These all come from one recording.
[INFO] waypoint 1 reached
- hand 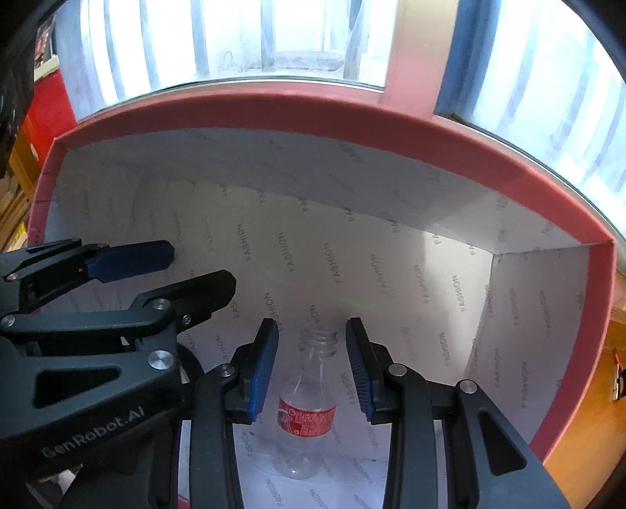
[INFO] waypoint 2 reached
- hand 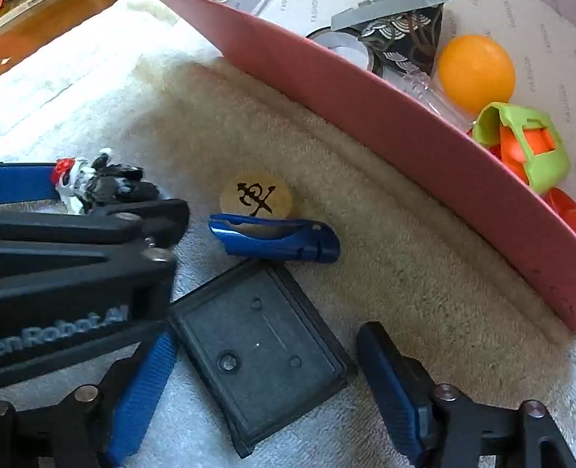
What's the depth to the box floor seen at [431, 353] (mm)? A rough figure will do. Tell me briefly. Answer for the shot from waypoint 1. Around 131 mm.
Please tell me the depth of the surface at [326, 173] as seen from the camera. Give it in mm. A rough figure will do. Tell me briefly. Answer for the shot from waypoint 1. Depth: 106 mm.
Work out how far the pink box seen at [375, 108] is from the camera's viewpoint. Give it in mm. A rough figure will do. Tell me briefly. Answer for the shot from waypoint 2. Roughly 94 mm from the viewpoint.
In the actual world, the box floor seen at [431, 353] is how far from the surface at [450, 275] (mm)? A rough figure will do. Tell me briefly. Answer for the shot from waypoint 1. Best guess: 50 mm.
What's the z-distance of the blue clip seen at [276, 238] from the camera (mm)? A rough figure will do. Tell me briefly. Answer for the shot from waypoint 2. Close to 117 mm.
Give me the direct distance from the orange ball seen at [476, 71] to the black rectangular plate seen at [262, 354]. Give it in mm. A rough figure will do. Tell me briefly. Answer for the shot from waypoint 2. Somewhere around 146 mm.
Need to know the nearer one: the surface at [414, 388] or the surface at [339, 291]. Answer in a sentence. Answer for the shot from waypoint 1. The surface at [414, 388] sits closer.
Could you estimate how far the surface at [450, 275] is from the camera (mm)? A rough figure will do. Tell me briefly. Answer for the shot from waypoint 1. Estimated at 132 mm.
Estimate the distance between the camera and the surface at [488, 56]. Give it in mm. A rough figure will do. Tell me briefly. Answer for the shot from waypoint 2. 110 mm.
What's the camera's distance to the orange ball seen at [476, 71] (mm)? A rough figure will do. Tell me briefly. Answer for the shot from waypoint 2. About 115 mm.
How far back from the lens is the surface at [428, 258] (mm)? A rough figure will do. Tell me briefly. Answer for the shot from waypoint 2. Close to 123 mm.
